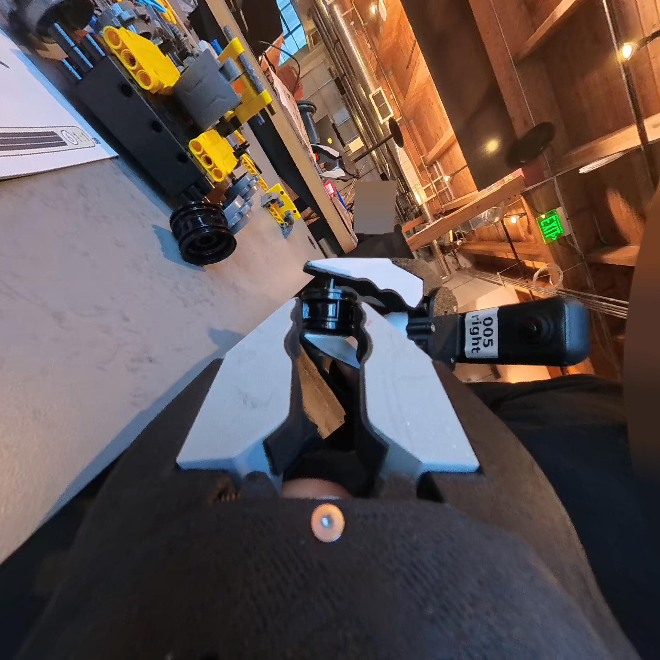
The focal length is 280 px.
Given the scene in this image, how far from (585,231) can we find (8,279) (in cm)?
500.1

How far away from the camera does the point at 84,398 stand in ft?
0.26

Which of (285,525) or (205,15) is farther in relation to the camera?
(205,15)

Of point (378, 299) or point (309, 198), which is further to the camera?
point (309, 198)

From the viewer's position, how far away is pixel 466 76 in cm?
323.8

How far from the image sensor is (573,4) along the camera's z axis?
2.31m

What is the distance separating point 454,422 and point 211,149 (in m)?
0.19

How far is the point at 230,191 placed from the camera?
0.24m

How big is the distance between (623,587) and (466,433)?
17.9 cm

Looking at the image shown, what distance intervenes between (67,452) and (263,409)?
0.05 m

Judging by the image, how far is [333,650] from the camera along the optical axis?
0.122 feet

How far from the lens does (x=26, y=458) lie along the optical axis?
0.06 meters

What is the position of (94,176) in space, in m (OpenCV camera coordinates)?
(-0.107, -0.069, 0.125)

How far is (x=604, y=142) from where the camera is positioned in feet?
8.57

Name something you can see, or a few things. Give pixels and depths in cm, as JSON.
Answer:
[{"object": "mottled grey table", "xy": [89, 285], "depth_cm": 9.8}]

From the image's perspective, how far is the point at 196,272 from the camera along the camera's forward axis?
0.529 feet

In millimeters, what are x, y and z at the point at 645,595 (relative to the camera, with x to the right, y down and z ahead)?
(161, 135, 141)

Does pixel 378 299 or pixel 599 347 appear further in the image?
pixel 599 347
